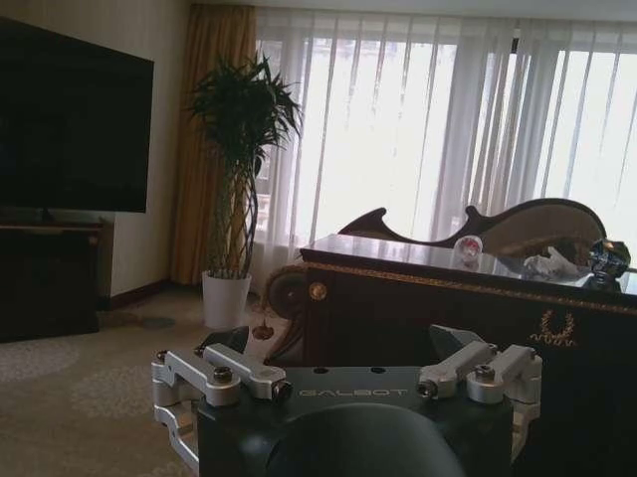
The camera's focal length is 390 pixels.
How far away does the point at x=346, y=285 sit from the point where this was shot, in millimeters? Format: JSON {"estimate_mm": 915}
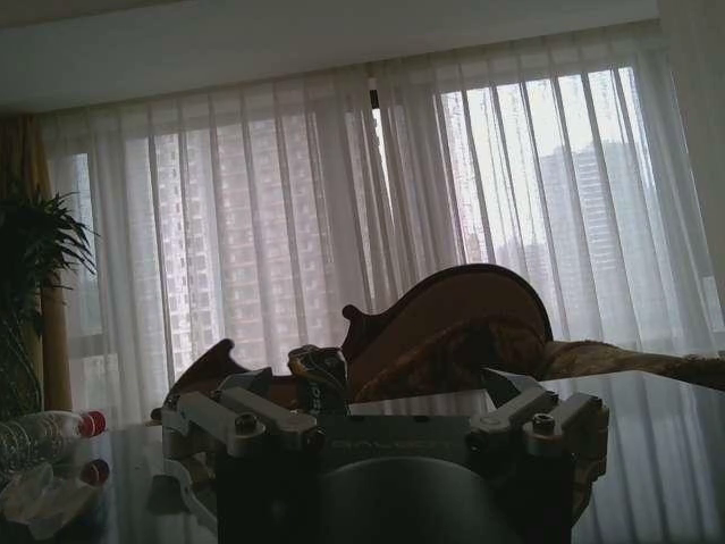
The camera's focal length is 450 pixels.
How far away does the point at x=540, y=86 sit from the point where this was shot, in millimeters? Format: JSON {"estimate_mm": 2478}
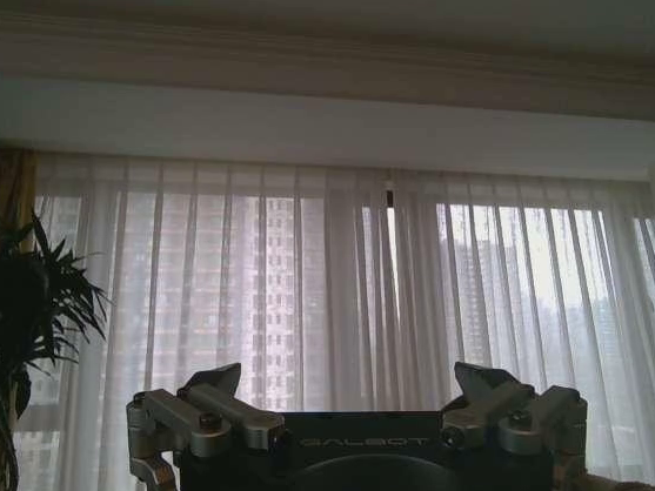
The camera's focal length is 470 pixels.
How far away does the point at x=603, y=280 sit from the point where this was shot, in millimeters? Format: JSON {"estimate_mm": 2809}
